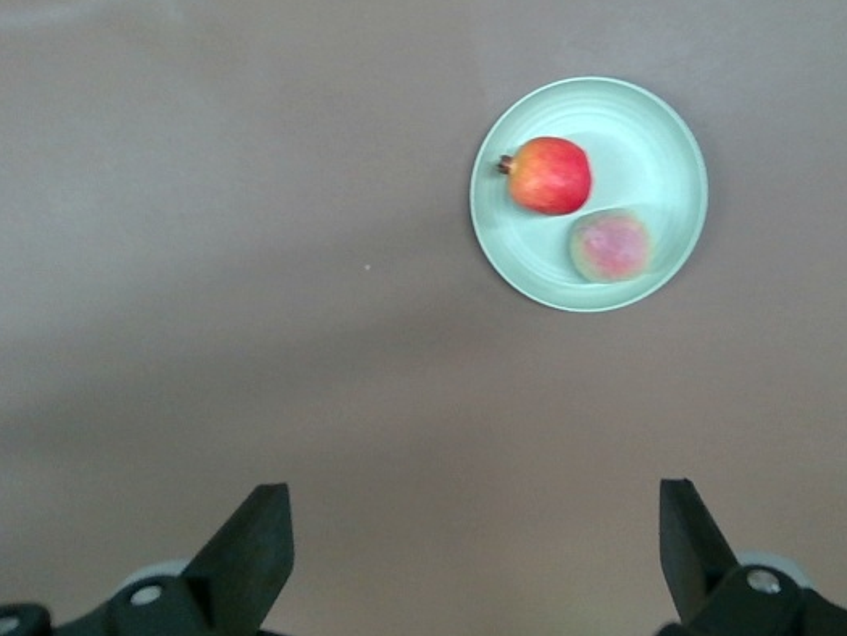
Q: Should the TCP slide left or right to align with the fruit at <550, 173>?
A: right
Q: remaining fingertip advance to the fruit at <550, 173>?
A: roughly 41.1cm
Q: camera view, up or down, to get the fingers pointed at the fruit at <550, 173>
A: up
